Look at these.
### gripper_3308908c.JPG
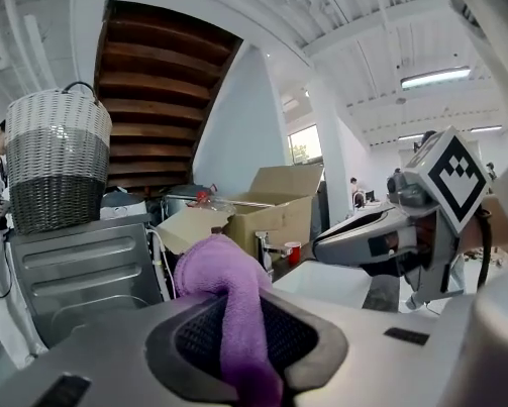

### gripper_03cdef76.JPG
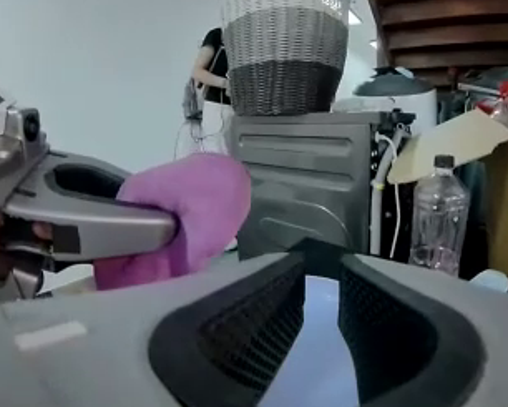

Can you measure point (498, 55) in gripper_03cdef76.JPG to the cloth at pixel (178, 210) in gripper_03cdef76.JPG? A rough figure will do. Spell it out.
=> eight feet
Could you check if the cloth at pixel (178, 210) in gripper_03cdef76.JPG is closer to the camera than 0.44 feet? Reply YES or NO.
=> NO
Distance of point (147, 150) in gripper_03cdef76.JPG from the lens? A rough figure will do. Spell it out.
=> six feet
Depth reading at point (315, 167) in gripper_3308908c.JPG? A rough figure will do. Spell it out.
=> three feet
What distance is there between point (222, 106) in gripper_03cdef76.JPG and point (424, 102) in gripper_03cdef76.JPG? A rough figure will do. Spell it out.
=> four feet
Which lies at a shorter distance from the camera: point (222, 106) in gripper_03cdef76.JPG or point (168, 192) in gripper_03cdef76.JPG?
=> point (168, 192) in gripper_03cdef76.JPG
